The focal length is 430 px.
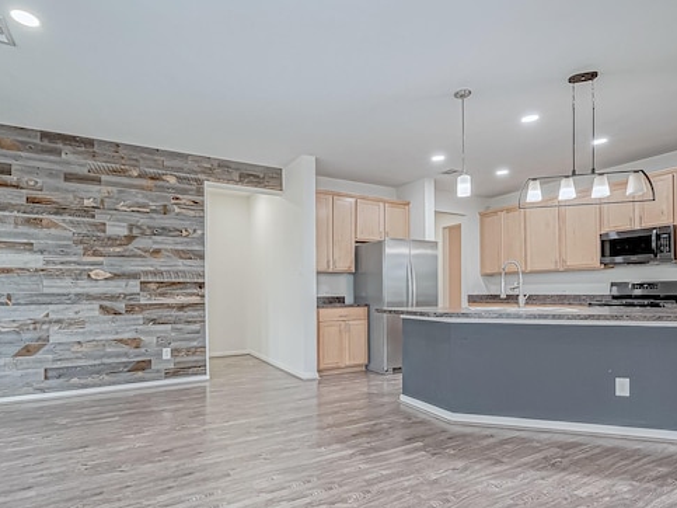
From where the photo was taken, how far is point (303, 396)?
449 cm

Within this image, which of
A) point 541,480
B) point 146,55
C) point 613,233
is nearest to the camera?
point 541,480

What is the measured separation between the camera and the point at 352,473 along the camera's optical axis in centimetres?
260

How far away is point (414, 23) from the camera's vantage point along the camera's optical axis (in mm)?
2634

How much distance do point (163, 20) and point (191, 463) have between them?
9.06 feet

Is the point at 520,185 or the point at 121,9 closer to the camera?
the point at 121,9

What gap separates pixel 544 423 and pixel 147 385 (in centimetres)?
408

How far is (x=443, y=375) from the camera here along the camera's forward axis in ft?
11.9

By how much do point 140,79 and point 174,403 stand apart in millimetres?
2953

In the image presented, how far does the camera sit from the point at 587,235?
5.78 metres

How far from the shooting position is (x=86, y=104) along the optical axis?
12.7ft

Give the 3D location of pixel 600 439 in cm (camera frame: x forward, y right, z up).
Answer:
(309, 190, -134)

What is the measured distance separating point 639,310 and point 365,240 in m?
3.65

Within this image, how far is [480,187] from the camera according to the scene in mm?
6879

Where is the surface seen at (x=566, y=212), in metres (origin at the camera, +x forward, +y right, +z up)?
(6.06, 3.24, 0.59)

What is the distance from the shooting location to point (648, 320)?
2870 millimetres

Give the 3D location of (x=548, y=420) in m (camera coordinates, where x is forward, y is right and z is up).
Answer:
(3.31, 1.63, -1.28)

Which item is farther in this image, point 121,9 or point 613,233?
point 613,233

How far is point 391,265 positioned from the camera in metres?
5.78

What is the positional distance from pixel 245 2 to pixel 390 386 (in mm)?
3990

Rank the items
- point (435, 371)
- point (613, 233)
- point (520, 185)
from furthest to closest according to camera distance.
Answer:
point (520, 185), point (613, 233), point (435, 371)

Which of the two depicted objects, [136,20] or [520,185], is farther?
[520,185]

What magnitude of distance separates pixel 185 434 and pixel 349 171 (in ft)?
12.9
